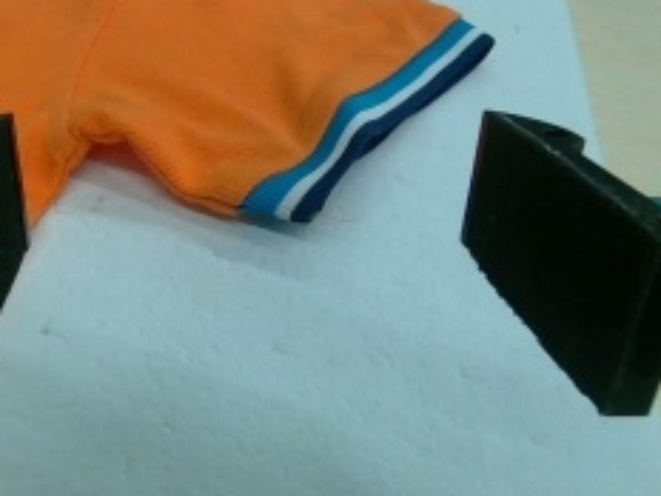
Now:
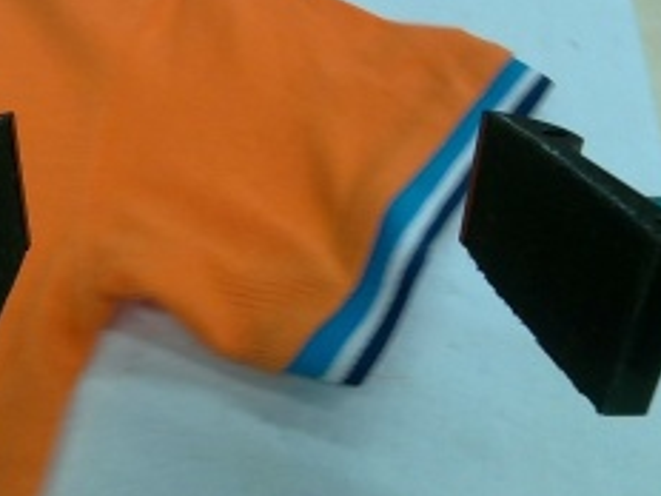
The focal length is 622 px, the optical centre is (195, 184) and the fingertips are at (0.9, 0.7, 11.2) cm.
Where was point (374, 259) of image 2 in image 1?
[326, 136]
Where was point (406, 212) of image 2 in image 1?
[358, 108]
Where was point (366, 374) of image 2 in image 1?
[312, 210]
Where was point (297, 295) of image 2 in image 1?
[256, 156]
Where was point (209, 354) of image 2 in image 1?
[170, 203]
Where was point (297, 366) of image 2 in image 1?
[251, 201]
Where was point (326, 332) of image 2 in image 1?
[280, 178]
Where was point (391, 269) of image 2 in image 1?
[340, 140]
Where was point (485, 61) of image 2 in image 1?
[437, 18]
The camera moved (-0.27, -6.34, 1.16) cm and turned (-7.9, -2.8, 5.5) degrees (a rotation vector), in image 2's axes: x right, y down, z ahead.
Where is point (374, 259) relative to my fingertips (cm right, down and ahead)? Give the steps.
Match in image 1: (326, 136)
Lens distortion: small
Corrected for the turn = (326, 136) rotated by (7.9, 2.8, -5.5) degrees = (352, 33)
Disparity in y = 33 - 259 = -226 px
Pixels from centre = 33 - 184 = -151 px
Depth = (focal length × move down - pixels from centre × move ahead) / disparity = (622 × (-6.34) - (-151) × 1.16) / (-226) = (-3943.48 - (-175.16)) / (-226) = -3768.32 / (-226) = 16.7 cm
Right of the camera = (x - centre x) × depth / focal length = (374 - 195) × 16.7 / 622 = 4.8 cm
Down from the camera = (y - centre y) × depth / focal length = (259 - 184) × 16.7 / 622 = 2.0 cm
Offset = (right, down, depth) - fingertips = (4.8, 2.0, 16.7) - (0.9, 0.7, 11.2) = (3.9, 1.3, 5.5) cm
Is that point where the fingertips would close? no
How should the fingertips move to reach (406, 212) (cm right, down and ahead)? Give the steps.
Match in image 1: (358, 108)
Lens distortion: small
Corrected for the turn = (358, 108) rotated by (7.9, 2.8, -5.5) degrees = (384, 0)
Disparity in y = 0 - 212 = -212 px
Pixels from centre = 0 - 184 = -184 px
Depth = (focal length × move down - pixels from centre × move ahead) / disparity = (622 × (-6.34) - (-184) × 1.16) / (-212) = (-3943.48 - (-213.44)) / (-212) = -3730.04 / (-212) = 17.6 cm
Right of the camera = (x - centre x) × depth / focal length = (406 - 195) × 17.6 / 622 = 6.0 cm
Down from the camera = (y - centre y) × depth / focal length = (212 - 184) × 17.6 / 622 = 0.8 cm
Offset = (right, down, depth) - fingertips = (6.0, 0.8, 17.6) - (0.9, 0.7, 11.2) = (5.1, 0.1, 6.4) cm
Is that point where the fingertips would close? no
